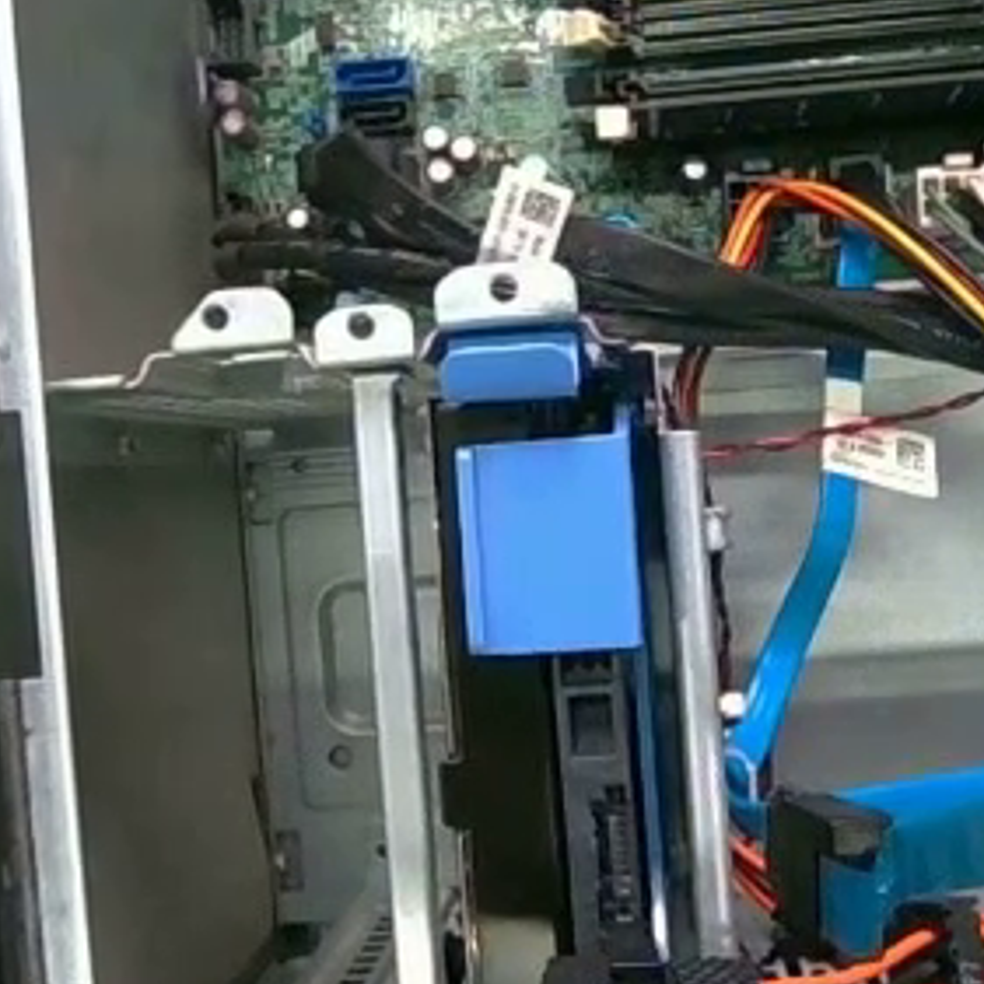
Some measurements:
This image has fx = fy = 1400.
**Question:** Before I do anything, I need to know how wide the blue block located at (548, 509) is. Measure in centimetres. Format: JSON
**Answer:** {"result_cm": 2.1}

